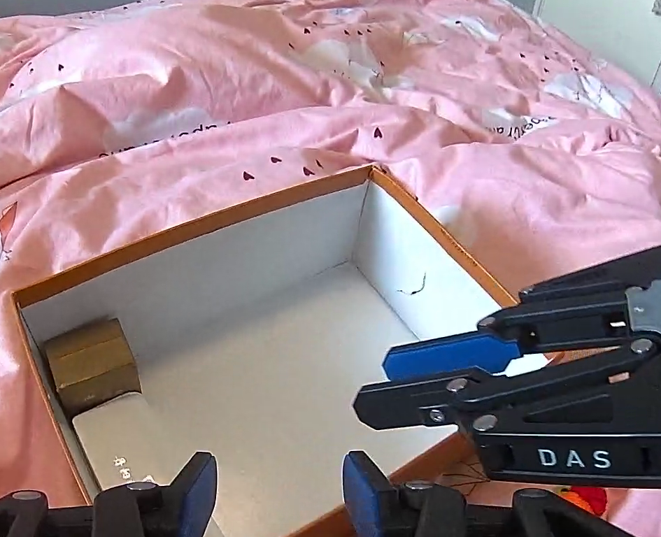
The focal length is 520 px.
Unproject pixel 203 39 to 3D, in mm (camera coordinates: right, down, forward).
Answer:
(-146, -284, 586)

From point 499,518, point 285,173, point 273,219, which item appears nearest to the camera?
point 499,518

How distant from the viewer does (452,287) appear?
372 mm

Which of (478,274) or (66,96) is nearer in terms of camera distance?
(478,274)

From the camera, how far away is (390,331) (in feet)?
1.389

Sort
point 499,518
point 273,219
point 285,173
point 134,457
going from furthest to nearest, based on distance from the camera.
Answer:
point 285,173 > point 273,219 > point 134,457 > point 499,518

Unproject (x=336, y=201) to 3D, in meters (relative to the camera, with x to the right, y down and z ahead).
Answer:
(0.005, -0.052, 0.399)

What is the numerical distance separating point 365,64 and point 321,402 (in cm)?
54.9

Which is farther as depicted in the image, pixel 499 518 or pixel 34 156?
pixel 34 156

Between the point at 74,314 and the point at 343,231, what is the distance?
0.220 m

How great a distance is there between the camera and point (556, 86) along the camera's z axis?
0.873 m

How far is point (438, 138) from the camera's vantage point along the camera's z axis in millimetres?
576

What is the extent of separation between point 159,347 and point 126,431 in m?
0.083

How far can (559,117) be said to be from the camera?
29.10 inches

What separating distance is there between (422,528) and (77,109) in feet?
1.901

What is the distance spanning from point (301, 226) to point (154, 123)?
11.20 inches

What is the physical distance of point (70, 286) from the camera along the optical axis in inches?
11.47

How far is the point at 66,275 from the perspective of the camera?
285 millimetres

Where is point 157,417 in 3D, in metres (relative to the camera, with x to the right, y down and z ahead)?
(-0.117, 0.100, 0.333)

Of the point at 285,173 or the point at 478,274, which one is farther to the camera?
the point at 285,173

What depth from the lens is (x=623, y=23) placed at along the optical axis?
1.748 m

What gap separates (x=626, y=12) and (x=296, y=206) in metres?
2.098

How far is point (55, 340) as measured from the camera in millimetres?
305
